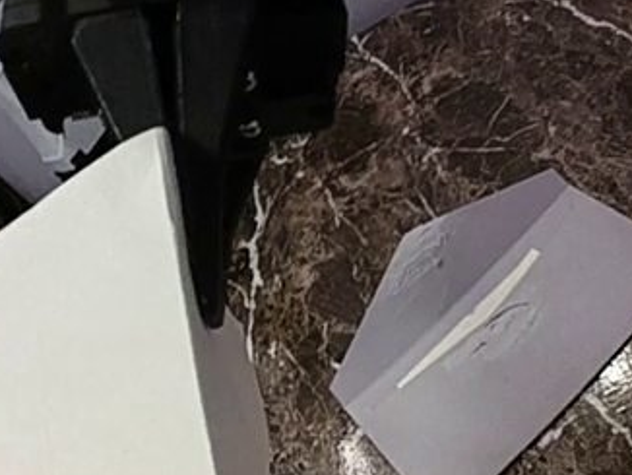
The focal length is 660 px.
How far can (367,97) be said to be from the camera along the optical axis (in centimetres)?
62.1

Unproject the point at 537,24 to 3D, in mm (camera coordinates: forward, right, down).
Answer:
(563, 205, -192)

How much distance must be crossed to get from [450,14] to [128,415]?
599 mm

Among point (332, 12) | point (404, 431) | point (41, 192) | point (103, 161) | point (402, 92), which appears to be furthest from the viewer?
point (41, 192)

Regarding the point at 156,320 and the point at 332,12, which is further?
the point at 332,12

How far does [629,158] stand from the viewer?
1.424 feet

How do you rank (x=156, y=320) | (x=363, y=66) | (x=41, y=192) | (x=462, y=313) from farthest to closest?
(x=41, y=192)
(x=363, y=66)
(x=462, y=313)
(x=156, y=320)

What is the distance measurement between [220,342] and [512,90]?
453mm

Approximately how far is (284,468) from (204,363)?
12.89 inches

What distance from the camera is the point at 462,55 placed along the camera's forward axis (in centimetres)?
58.9

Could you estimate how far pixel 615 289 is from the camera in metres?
0.38

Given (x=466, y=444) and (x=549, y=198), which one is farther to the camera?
(x=549, y=198)

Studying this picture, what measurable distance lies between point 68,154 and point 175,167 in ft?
1.29

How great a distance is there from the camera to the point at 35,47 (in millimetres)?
172

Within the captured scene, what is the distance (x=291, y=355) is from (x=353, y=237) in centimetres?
10.7

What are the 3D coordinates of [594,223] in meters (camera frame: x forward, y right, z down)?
(0.419, 0.186, -0.008)

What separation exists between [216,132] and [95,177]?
0.03 metres

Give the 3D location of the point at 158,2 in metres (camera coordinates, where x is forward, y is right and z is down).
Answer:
(0.164, -0.041, -0.062)

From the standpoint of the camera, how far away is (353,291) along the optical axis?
1.615 feet

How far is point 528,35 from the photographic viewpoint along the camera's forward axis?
1.830ft

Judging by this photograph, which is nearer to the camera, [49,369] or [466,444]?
[49,369]

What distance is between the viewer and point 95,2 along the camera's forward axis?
165 mm

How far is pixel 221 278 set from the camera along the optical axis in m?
0.15
